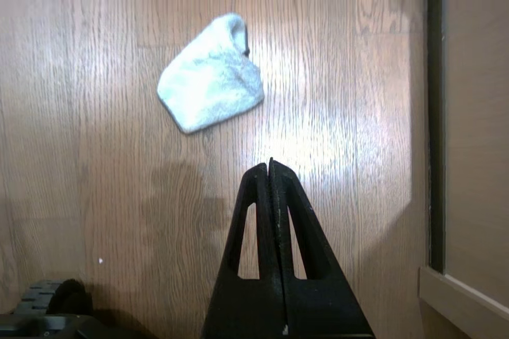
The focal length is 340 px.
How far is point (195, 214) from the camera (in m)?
0.594
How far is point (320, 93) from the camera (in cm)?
58.3
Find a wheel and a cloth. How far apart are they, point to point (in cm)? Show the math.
Wheel: pixel (49, 296), depth ≈ 50.0 cm
Cloth: pixel (212, 77), depth ≈ 53.1 cm
Offset across the image ≈ 41.8 cm
Depth offset = 53.1 - 50.0 = 3.1 cm
Total distance = sqrt(offset across the image^2 + depth offset^2) = sqrt(41.8^2 + 3.1^2) = 41.9 cm
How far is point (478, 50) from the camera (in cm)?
43.8
